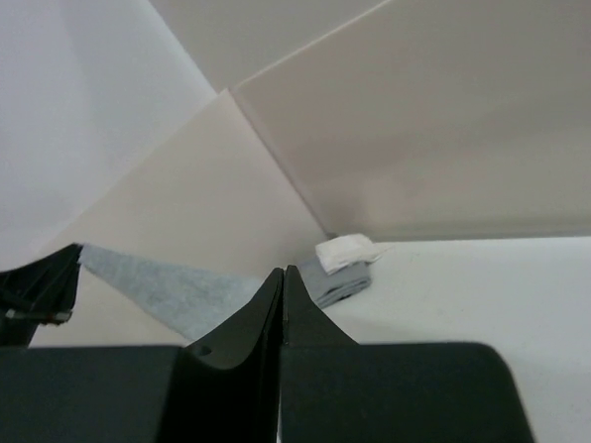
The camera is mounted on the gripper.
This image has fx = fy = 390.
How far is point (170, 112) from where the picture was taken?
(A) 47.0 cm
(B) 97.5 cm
(B) 97.5 cm
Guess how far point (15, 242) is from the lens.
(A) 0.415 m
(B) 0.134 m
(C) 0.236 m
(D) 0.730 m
(D) 0.730 m
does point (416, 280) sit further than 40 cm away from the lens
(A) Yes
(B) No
(A) Yes
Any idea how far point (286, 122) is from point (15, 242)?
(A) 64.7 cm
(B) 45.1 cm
(A) 64.7 cm
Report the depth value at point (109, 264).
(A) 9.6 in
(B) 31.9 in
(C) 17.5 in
(C) 17.5 in
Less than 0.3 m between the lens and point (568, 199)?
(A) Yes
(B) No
(B) No
